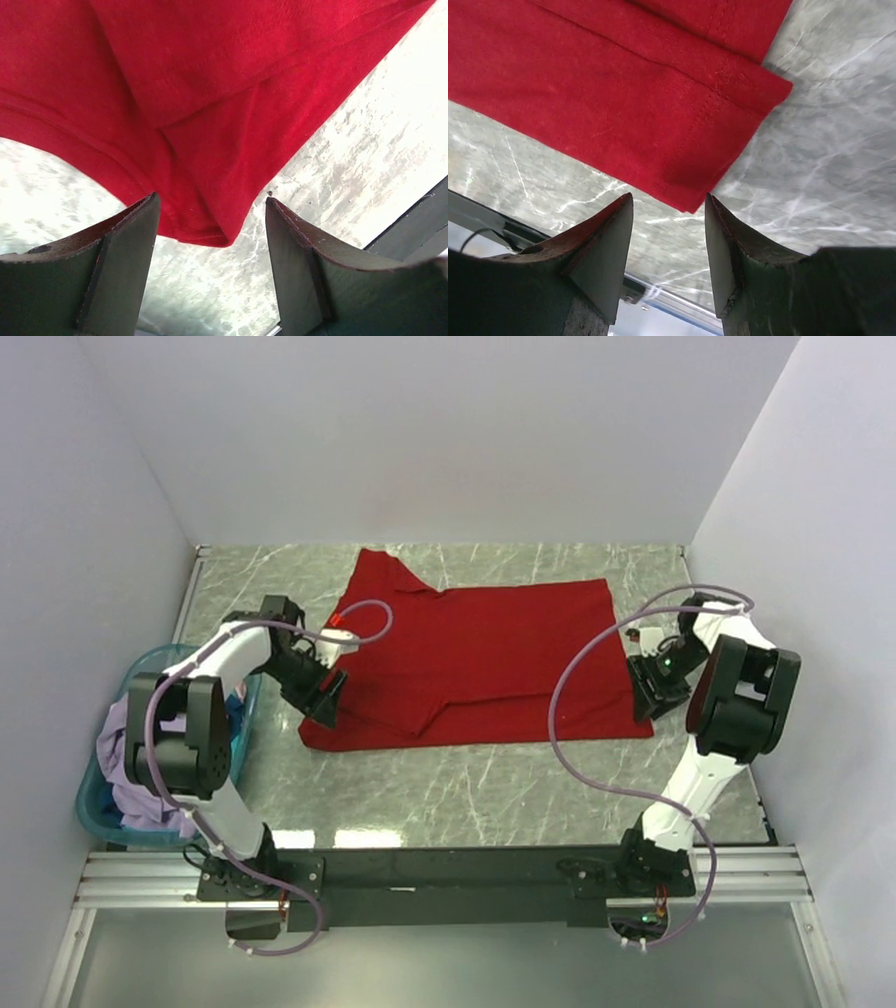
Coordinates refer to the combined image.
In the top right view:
From the end effector fingertips to the shirt near (623, 90) it is 6.1 cm.
